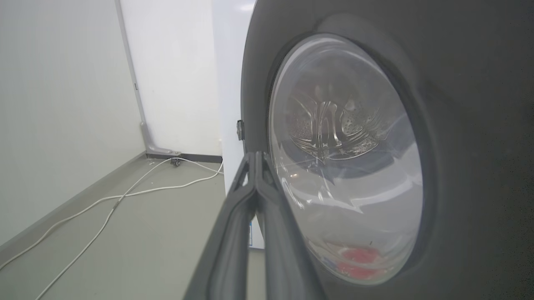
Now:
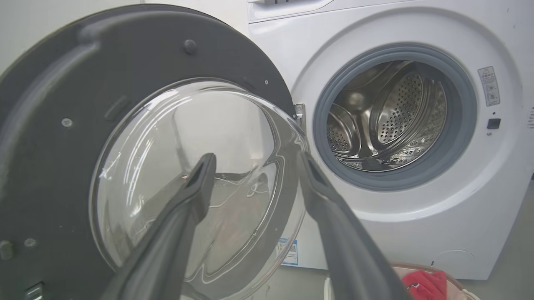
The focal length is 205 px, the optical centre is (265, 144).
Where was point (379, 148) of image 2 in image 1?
[343, 139]
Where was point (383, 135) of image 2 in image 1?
[346, 127]
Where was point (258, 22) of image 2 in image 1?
out of view
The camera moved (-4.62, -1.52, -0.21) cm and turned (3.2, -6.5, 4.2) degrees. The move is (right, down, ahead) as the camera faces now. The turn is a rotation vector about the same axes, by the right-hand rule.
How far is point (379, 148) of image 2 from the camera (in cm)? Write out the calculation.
Match in image 1: (343, 139)
Lens distortion: small
Corrected for the turn = (343, 139) rotated by (-3.2, 6.5, -4.2) degrees = (371, 144)
Disparity in x = 371 − 379 = -8 px, too small to triangulate
Depth ≈ 86.6 cm
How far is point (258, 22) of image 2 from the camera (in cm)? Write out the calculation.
Match in image 1: out of view, so can't triangulate
Depth ≈ 42.8 cm
